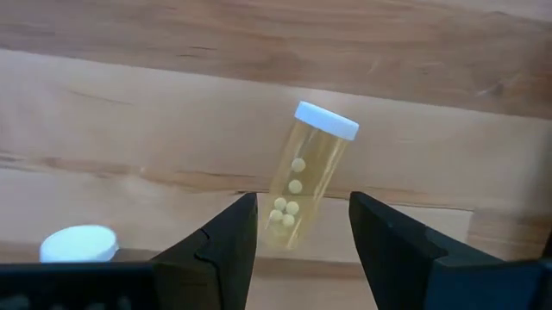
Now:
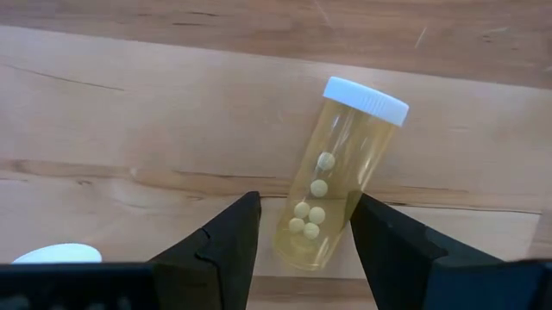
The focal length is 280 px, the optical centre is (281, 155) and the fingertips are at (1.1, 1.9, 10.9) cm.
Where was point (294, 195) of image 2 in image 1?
[273, 191]
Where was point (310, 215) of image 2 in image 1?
[287, 208]
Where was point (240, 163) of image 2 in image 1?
[228, 164]
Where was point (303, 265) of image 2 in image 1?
[279, 247]
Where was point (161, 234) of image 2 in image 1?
[166, 219]
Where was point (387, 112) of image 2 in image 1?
[342, 130]
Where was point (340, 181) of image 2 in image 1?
[309, 181]
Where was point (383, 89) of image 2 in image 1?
[341, 112]
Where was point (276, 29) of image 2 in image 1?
[258, 61]
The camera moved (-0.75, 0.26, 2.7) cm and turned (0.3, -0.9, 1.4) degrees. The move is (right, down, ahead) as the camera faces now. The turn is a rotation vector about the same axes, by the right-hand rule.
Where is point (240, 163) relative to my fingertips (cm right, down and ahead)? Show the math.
In image 1: (228, 164)
Lens distortion: small
Corrected for the turn = (228, 164) rotated by (-0.3, 0.9, -1.4) degrees = (233, 167)
Shift in x = 233 - 240 = -7 px, too small to triangulate
Estimated depth: about 10.6 cm
Right of the camera = (x - centre x) * depth / focal length = (240 - 281) * 10.6 / 280 = -1.6 cm
Down from the camera = (y - centre y) * depth / focal length = (163 - 155) * 10.6 / 280 = 0.3 cm
From the fingertips = (right, down, depth) - fingertips = (-1.6, 0.3, 10.6) - (1.1, 1.9, 10.9) = (-2.7, -1.6, -0.3) cm
Between the fingers? maybe
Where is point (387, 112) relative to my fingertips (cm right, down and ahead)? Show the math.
In image 1: (342, 130)
Lens distortion: small
Corrected for the turn = (342, 130) rotated by (-0.3, 0.9, -1.4) degrees = (346, 130)
Shift in x = 346 - 387 = -41 px
Pixels from centre = 346 - 281 = 65 px
Depth = (focal length * move right - pixels from centre * move ahead) / shift = (280 * (-0.75) - 65 * 2.7) / (-41) = (-210 - 175.5) / (-41) = -385.5 / (-41) = 9.4 cm
Right of the camera = (x - centre x) * depth / focal length = (387 - 281) * 9.4 / 280 = 3.6 cm
Down from the camera = (y - centre y) * depth / focal length = (112 - 155) * 9.4 / 280 = -1.4 cm
From the fingertips = (right, down, depth) - fingertips = (3.6, -1.4, 9.4) - (1.1, 1.9, 10.9) = (2.5, -3.3, -1.5) cm
Between the fingers? no
